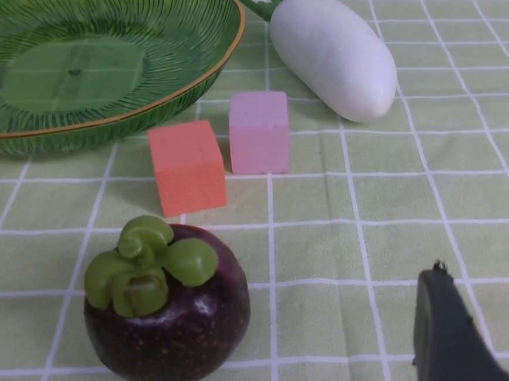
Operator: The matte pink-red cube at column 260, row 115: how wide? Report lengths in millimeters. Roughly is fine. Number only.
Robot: 33
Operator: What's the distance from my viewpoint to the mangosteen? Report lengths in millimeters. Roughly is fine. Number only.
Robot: 192
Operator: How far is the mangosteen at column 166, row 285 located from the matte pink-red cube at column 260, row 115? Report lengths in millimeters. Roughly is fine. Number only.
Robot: 132
